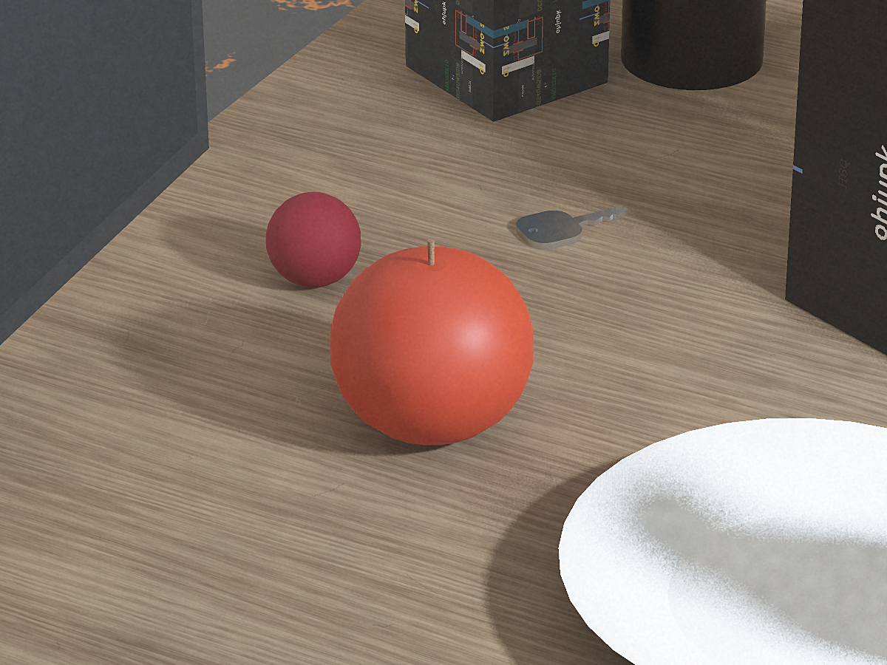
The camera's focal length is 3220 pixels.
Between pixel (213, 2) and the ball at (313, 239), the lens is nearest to the ball at (313, 239).
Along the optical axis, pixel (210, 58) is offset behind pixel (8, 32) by 215 cm.
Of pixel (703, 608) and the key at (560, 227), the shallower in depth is pixel (703, 608).
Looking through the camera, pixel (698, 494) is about 120 cm away.
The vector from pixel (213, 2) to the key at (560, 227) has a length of 196 cm.
